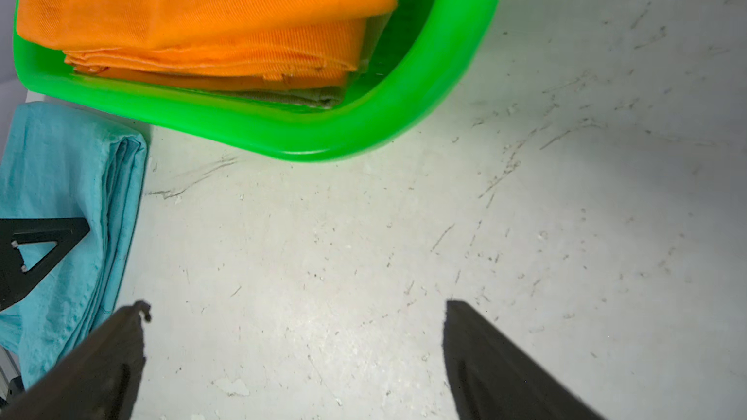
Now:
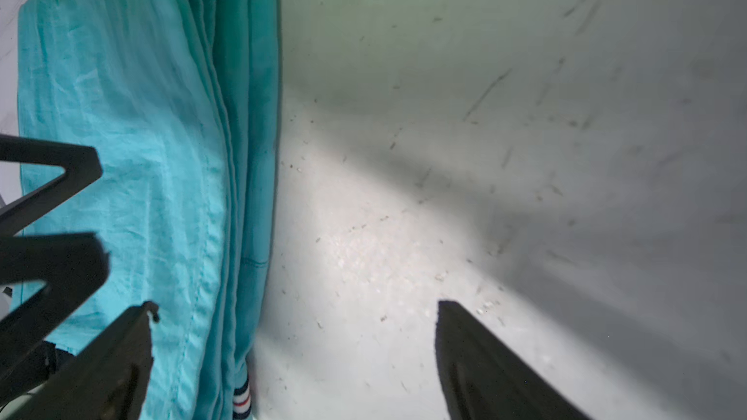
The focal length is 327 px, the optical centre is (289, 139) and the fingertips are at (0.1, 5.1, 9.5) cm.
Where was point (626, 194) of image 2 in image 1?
[520, 301]
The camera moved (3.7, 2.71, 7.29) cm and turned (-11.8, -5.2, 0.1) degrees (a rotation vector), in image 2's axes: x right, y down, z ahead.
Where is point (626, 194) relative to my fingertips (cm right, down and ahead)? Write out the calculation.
Match in image 1: (520, 301)
Lens distortion: small
Without the rotation = (520, 301) rotated by (11.8, 5.2, -0.1) degrees = (547, 231)
Disparity in x = 547 - 626 = -79 px
Pixels from centre = 547 - 289 = 258 px
Depth = (focal length * move right - pixels from centre * move ahead) / disparity = (327 * 3.7 - 258 * 7.29) / (-79) = (1209.9 - 1880.82) / (-79) = -670.92 / (-79) = 8.5 cm
Right of the camera = (x - centre x) * depth / focal length = (626 - 289) * 8.5 / 327 = 8.8 cm
Down from the camera = (y - centre y) * depth / focal length = (194 - 139) * 8.5 / 327 = 1.4 cm
Offset = (right, down, depth) - fingertips = (8.8, 1.4, 8.5) - (0.1, 5.1, 9.5) = (8.7, -3.7, -1.0) cm
Between the fingers? no
